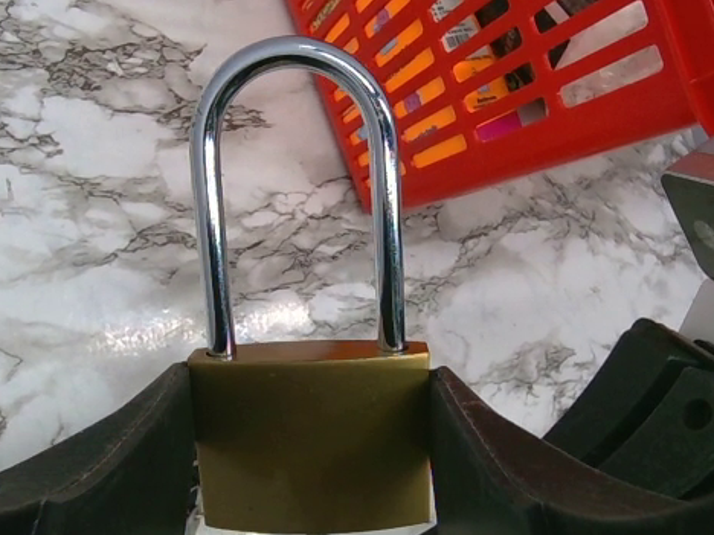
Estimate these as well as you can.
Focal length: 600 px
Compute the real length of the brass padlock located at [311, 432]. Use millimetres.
114 mm
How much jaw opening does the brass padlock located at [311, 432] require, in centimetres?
4 cm
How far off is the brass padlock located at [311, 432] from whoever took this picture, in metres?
0.14 m
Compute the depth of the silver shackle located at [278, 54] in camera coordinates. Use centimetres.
12 cm
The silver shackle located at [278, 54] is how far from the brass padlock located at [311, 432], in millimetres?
84 mm
